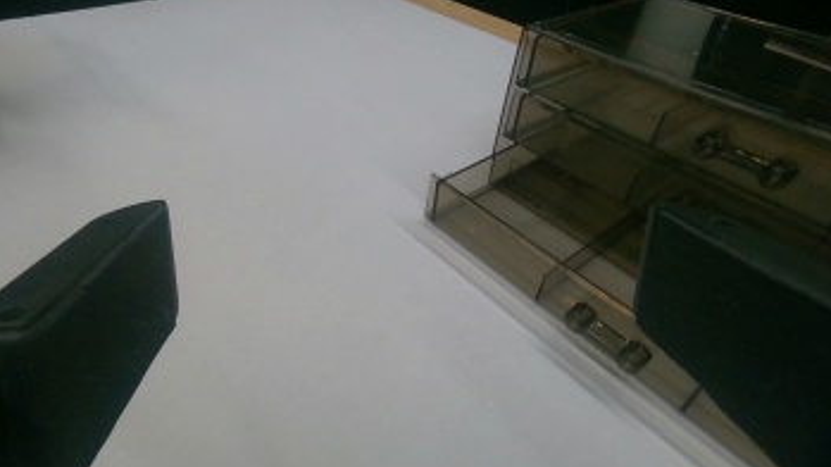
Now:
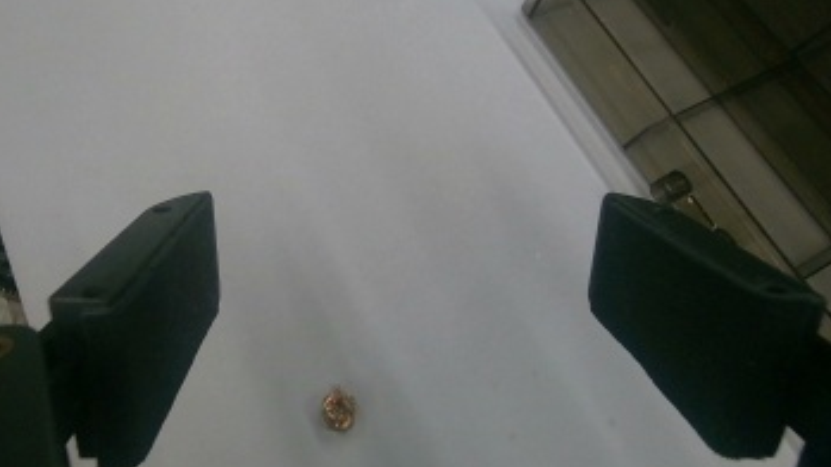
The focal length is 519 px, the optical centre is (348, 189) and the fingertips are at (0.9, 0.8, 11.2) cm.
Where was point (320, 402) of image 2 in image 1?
out of view
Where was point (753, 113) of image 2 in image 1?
[627, 255]
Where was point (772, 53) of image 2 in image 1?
[617, 210]
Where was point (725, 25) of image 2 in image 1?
[576, 197]
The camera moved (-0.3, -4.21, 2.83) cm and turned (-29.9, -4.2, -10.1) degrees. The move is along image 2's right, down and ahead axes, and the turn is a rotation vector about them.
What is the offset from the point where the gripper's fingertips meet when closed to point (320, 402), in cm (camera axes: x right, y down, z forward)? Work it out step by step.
In image 1: out of view, so can't triangulate
Depth: about 17.0 cm
Right of the camera = (x - centre x) * depth / focal length = (320 - 348) * 17.0 / 519 = -0.9 cm
Down from the camera = (y - centre y) * depth / focal length = (402 - 189) * 17.0 / 519 = 7.0 cm
From the fingertips = (right, down, depth) - fingertips = (-0.9, 7.0, 17.0) - (0.9, 0.8, 11.2) = (-1.8, 6.2, 5.8) cm
Between the fingers? no
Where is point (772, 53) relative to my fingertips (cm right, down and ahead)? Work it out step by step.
In image 1: (617, 210)
Lens distortion: small
Without the rotation = (617, 210) rotated by (29.9, 4.2, 10.1) degrees = (715, -24)
Parallax in y = -24 - 53 = -77 px
Pixels from centre = -24 - 189 = -213 px
Depth = (focal length * move down - pixels from centre * move ahead) / parallax = (519 * (-4.21) - (-213) * 2.83) / (-77) = (-2184.99 - (-602.79)) / (-77) = -1582.2 / (-77) = 20.5 cm
Right of the camera: about 17.0 cm
Down from the camera: about -5.4 cm
From the fingertips = (right, down, depth) - fingertips = (17.0, -5.4, 20.5) - (0.9, 0.8, 11.2) = (16.1, -6.2, 9.3) cm
Between the fingers? no
